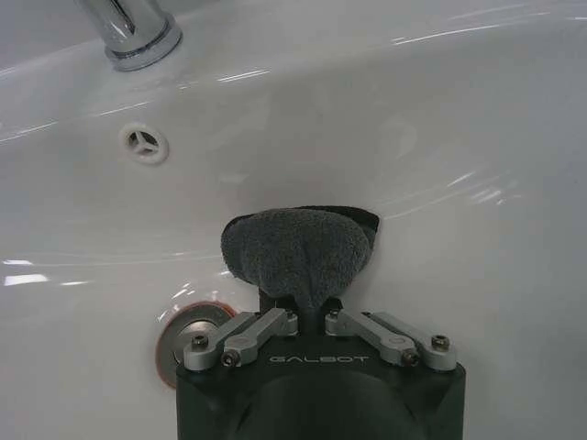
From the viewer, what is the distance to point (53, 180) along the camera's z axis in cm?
24.0

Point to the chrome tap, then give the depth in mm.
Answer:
(131,31), 213 mm

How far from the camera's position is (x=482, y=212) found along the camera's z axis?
0.209 metres

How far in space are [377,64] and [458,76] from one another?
1.51 inches

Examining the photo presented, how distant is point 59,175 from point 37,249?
0.071m

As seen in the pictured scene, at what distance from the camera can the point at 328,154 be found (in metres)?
0.209

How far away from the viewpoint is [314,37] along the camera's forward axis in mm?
196

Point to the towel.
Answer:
(302, 252)

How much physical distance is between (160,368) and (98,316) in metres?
0.062

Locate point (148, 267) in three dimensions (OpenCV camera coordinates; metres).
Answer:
(-0.103, 0.034, 0.263)

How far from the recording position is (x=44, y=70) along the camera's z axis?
267mm

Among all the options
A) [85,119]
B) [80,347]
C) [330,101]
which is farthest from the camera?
[80,347]

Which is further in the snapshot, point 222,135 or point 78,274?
point 78,274

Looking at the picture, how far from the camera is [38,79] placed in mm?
262

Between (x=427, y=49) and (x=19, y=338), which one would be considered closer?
(x=427, y=49)

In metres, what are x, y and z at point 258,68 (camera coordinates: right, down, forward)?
(-0.016, -0.083, 0.193)

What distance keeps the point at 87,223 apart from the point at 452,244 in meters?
0.248

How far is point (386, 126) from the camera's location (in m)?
0.193

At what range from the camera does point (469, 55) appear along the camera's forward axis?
16.4 centimetres
